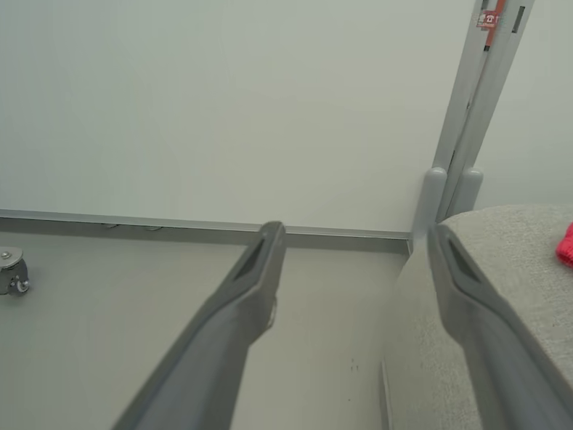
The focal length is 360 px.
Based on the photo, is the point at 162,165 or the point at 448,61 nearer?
the point at 448,61

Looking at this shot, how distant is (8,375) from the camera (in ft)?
1.958

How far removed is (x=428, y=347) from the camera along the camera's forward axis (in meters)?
0.307

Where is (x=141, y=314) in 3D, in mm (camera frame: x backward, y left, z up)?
(-672, 250, -173)

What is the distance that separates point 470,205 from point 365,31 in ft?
1.218

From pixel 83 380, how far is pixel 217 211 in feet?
1.104

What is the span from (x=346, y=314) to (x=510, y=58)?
50.4 cm

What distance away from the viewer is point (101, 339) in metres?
0.636

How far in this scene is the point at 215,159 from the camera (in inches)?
25.54

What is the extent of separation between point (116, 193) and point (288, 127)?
0.358 meters

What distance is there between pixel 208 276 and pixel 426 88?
20.69 inches

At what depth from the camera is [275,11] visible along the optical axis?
0.489m

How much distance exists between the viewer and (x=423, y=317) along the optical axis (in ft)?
1.076

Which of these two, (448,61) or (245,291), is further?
(448,61)

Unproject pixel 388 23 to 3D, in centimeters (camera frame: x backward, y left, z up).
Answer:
(-47.7, -14.2, 27.0)

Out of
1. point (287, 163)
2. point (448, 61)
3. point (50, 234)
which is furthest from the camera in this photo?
point (50, 234)

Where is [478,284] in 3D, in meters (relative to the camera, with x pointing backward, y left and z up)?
(-0.079, -0.046, -0.017)

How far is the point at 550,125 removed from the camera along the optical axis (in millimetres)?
533

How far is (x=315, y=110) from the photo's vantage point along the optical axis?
0.571m

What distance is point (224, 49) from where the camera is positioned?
53.0 cm

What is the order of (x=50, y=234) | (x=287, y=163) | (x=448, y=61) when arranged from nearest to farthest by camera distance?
(x=448, y=61) → (x=287, y=163) → (x=50, y=234)

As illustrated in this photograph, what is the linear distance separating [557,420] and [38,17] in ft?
2.274

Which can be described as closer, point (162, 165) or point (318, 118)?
point (318, 118)
